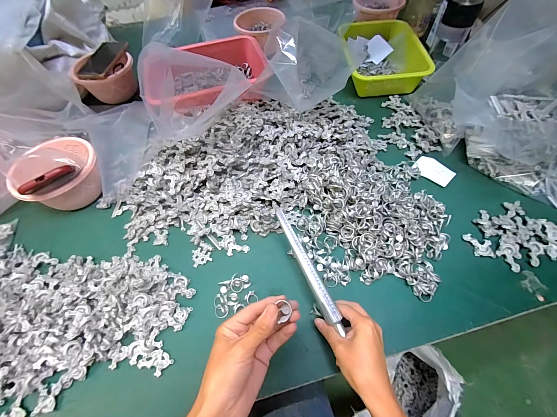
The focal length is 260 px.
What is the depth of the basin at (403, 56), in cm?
70.2
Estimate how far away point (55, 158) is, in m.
0.440
